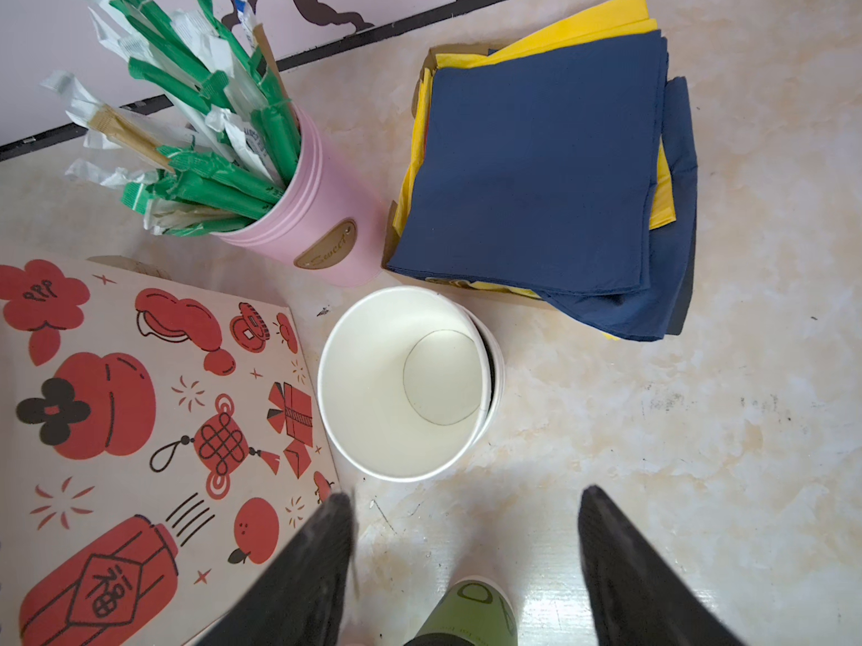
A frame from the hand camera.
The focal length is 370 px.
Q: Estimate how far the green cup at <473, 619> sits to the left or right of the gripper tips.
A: right: 8 millimeters
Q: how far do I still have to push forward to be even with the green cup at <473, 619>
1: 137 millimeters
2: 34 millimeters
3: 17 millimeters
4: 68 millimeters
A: 4
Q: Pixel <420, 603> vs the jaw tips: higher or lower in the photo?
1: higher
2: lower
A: 2
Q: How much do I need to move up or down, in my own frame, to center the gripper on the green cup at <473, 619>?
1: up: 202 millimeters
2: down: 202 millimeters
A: 2
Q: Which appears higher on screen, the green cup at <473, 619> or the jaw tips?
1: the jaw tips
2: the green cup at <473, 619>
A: 1
